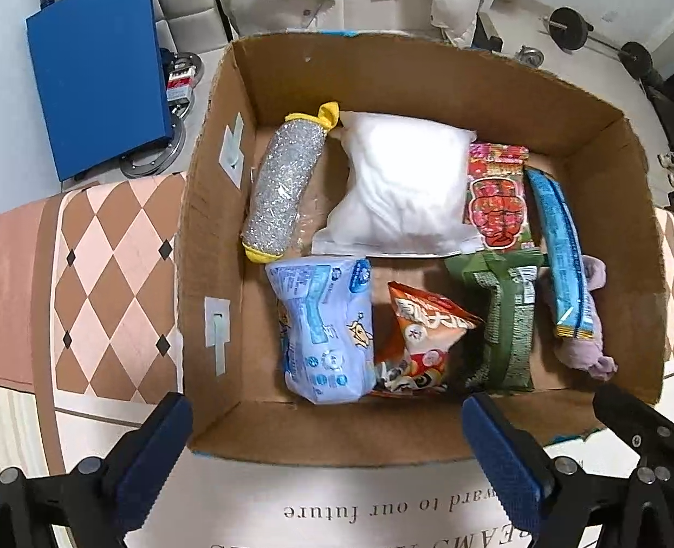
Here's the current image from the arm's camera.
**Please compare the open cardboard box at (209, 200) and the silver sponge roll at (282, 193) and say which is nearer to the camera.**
The open cardboard box.

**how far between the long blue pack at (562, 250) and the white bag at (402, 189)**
Approx. 135 millimetres.

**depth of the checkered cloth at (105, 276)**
Approx. 242 millimetres.

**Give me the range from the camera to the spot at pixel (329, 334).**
Approx. 189 millimetres.

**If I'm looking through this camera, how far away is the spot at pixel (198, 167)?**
Approx. 156 millimetres.

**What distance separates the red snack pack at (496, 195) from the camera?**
Approx. 229 millimetres.

